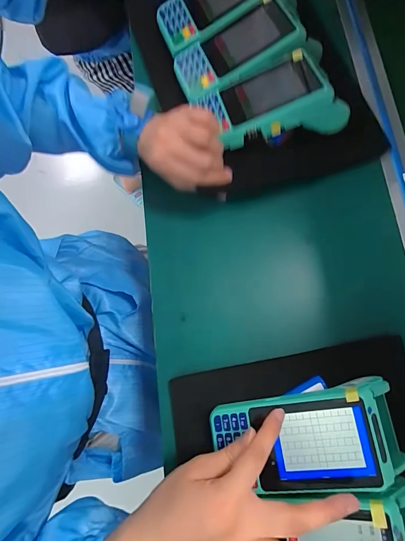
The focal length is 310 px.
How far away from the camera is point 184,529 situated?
23.7 centimetres

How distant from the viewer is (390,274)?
368 millimetres

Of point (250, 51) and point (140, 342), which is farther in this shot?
point (140, 342)

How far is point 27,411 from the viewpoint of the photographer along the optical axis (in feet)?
0.76

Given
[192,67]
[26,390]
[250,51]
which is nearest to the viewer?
[26,390]

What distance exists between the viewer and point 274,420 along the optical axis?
0.887ft

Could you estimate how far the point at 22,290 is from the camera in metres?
0.24

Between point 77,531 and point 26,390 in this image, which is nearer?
point 26,390

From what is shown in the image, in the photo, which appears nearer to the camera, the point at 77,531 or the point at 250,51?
the point at 77,531

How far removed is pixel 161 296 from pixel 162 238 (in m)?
0.07

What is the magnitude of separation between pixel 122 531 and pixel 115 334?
0.20 m

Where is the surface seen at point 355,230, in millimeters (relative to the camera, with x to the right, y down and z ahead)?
(192, -51, 366)

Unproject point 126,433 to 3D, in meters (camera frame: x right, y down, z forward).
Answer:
(-0.095, 0.212, 0.432)

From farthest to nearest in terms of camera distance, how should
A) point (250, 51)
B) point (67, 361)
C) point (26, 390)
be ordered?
point (250, 51)
point (67, 361)
point (26, 390)

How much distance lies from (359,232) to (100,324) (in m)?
0.34

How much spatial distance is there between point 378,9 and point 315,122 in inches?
10.30

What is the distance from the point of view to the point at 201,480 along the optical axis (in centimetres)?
25.1

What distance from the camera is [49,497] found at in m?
0.33

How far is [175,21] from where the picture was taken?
1.282 feet

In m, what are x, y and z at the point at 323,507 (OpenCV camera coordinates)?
(0.090, 0.171, 0.227)

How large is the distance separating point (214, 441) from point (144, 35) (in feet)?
1.73

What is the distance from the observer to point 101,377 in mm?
411

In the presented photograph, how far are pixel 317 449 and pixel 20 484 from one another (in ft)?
0.73
